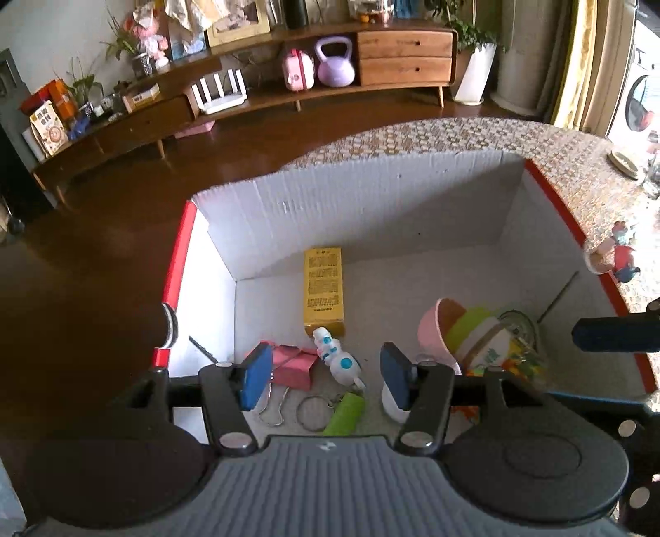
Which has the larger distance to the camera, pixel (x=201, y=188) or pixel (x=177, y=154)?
Pixel (x=177, y=154)

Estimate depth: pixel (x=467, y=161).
0.21 metres

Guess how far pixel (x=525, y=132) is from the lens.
0.42 metres

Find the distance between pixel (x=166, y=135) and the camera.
1.32 metres

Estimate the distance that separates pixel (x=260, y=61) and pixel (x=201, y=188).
0.83 metres

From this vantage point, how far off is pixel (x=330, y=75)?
1.24 metres

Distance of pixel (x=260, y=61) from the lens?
1.38 metres

